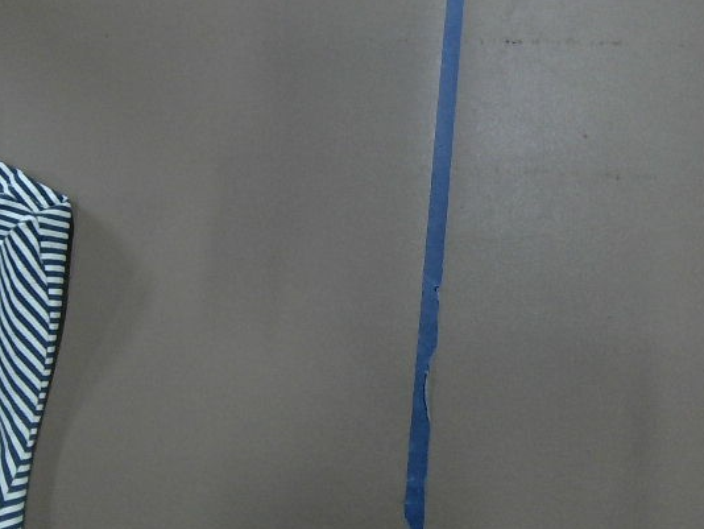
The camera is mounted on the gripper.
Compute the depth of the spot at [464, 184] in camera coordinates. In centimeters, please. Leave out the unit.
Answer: 33.2
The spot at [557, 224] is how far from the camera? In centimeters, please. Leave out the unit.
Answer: 32.0
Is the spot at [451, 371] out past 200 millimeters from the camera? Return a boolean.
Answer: true
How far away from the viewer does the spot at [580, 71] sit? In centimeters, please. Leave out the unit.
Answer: 33.9
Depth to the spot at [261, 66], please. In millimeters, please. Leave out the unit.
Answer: 366
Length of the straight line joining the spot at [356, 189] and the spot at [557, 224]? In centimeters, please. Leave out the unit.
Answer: 10.9
